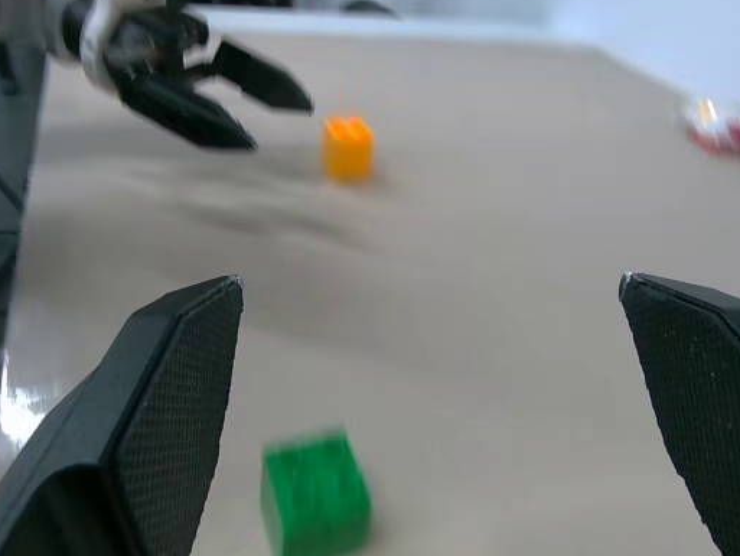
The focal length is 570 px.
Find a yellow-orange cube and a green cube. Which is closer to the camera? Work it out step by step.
Yellow-orange cube: at (345, 148), depth: about 41.1 cm
Green cube: at (313, 501), depth: about 18.5 cm
Depths: 18.5 < 41.1
Answer: green cube
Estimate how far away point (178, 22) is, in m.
0.340
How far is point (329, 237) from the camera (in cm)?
36.6
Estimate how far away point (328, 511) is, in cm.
18.3
